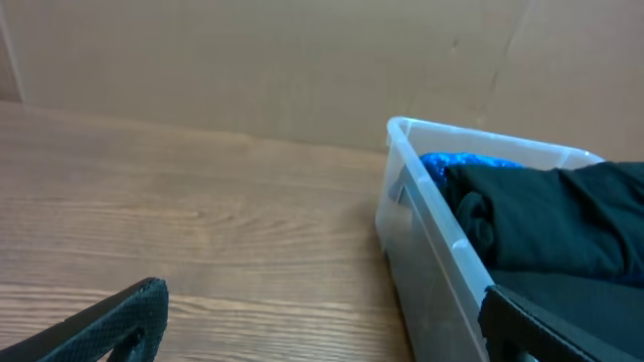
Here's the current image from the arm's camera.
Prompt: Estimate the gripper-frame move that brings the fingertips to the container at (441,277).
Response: 3.2 inches right, 3.3 inches down, 3.9 inches forward

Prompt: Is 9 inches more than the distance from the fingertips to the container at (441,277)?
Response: yes

